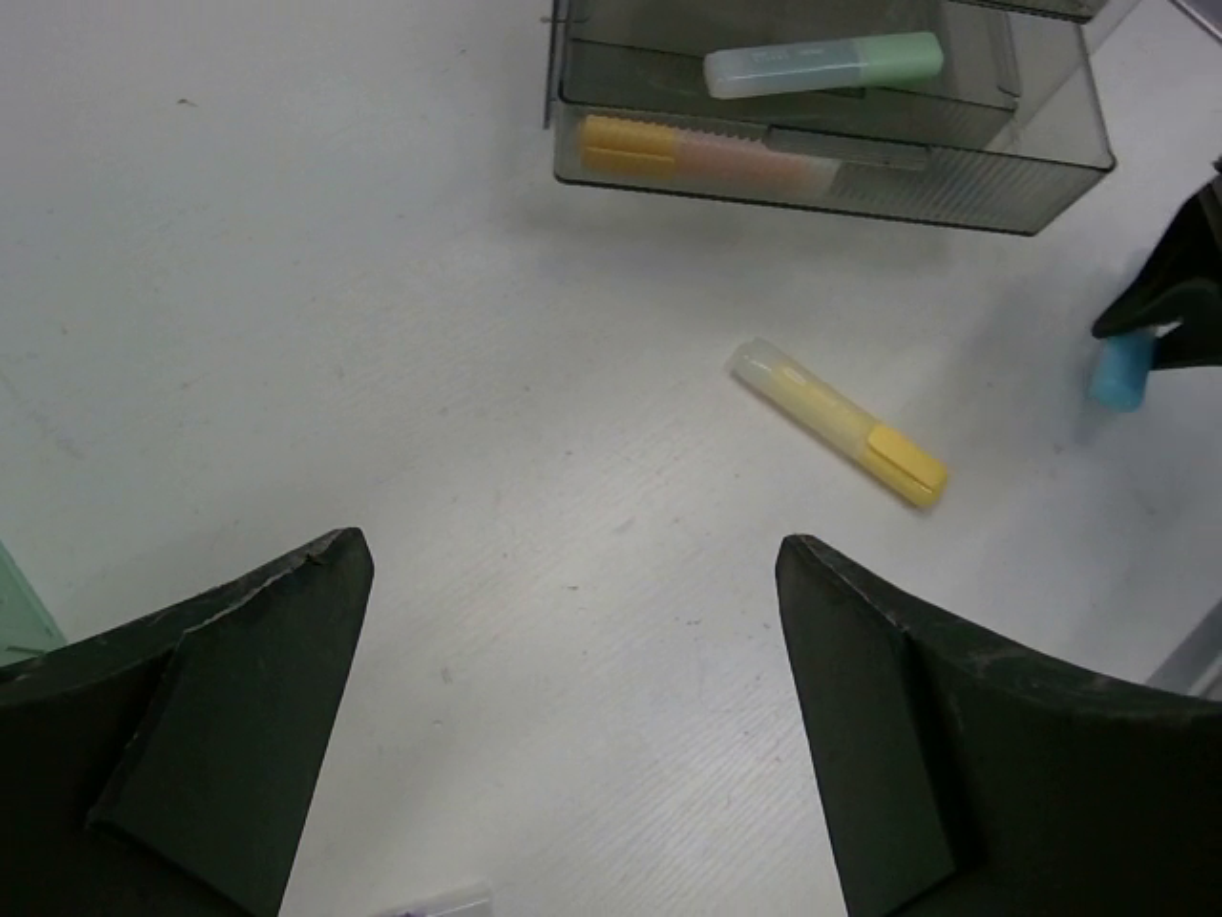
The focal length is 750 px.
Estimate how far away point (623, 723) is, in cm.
32.1
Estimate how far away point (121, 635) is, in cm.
9.3
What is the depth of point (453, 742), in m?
0.311
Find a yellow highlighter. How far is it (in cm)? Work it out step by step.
Location: (842, 425)
Edges: (737, 350), (941, 494)
Size in the image = √((941 − 737)² + (494 − 350)²) = 250 px
Physical size ≈ 12.0 cm
Depth = focal length × physical size / size in the image = 750 × 12.0 / 250 = 36.0 cm
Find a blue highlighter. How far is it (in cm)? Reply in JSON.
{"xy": [1119, 367], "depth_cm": 36.9}
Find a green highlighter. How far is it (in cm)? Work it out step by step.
Location: (820, 65)
Edges: (705, 77), (941, 56)
Size in the image = √((941 − 705)² + (77 − 56)²) = 237 px
Physical size ≈ 11.8 cm
Depth = focal length × physical size / size in the image = 750 × 11.8 / 237 = 37.3 cm
